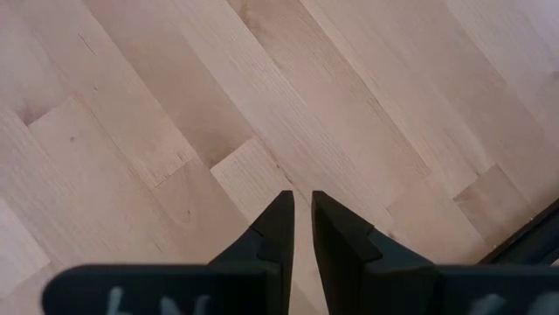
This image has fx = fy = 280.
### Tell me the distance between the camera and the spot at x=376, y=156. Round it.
23 cm

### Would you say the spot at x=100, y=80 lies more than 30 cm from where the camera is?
no

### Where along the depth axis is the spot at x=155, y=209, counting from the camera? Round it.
22 cm

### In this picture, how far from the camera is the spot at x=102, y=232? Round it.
22 cm

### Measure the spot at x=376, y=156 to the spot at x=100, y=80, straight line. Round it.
23 cm

